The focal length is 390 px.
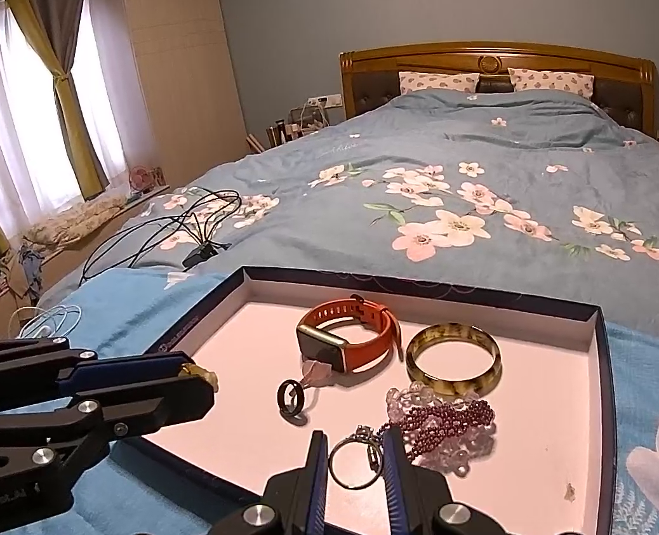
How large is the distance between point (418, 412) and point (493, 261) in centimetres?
32.9

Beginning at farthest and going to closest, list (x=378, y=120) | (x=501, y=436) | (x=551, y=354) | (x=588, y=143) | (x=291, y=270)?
(x=378, y=120) > (x=588, y=143) > (x=291, y=270) > (x=551, y=354) > (x=501, y=436)

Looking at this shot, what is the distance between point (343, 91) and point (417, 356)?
240.1 cm

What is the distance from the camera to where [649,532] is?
0.345 feet

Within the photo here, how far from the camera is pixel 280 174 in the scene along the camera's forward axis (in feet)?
3.84

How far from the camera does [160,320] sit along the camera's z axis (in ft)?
1.18

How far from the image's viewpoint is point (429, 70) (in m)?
1.97

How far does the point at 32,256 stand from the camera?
5.506 feet

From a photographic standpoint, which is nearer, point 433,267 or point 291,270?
point 291,270

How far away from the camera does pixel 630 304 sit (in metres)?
0.37

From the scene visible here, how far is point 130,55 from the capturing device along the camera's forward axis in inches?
80.17

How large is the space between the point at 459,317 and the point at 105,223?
7.526 ft

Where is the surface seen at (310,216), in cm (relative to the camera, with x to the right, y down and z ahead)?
(-3.2, -8.6, 64.6)

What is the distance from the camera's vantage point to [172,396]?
130 mm

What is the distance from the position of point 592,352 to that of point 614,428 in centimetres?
8.5

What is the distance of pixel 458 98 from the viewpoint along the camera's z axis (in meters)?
1.72

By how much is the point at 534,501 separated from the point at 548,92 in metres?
1.92

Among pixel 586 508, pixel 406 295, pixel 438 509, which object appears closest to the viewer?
pixel 438 509

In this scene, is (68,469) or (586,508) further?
(586,508)

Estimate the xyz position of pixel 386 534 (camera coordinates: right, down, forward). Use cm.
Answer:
(2.6, 12.1, 14.6)

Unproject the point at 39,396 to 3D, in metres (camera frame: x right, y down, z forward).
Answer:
(-0.129, 0.048, 0.129)

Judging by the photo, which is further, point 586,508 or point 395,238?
point 395,238

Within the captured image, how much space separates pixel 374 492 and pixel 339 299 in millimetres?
169
